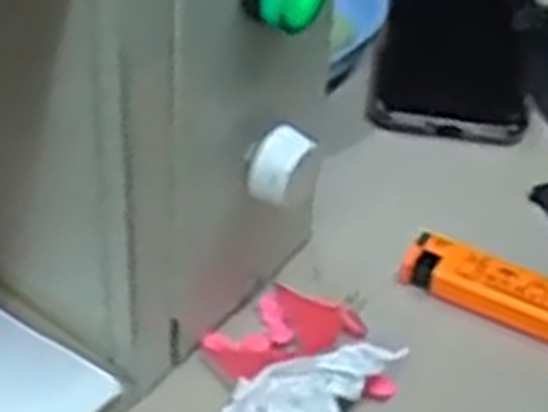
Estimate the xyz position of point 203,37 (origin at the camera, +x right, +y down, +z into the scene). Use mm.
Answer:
(-23, -55, 440)

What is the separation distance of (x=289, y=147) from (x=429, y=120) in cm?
15.1

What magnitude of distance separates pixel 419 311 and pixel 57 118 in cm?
16.9

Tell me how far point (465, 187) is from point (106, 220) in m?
0.19

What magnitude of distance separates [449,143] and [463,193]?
0.094 feet

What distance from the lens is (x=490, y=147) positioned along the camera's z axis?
56.6cm

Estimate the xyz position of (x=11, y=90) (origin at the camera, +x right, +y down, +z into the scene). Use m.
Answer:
(-0.085, -0.037, 0.429)

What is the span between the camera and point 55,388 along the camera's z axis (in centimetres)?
43.3

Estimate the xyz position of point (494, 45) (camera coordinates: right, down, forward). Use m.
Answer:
(0.099, -0.071, 0.606)

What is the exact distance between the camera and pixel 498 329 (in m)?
0.49

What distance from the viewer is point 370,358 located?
0.45 metres

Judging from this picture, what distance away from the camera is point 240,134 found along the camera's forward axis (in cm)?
46.6

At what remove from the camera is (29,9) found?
397 mm

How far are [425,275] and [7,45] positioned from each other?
188 mm

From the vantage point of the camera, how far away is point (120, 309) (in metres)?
0.43

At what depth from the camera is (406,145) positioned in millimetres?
571

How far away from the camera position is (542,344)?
1.595 feet

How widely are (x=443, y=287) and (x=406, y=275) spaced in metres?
0.01
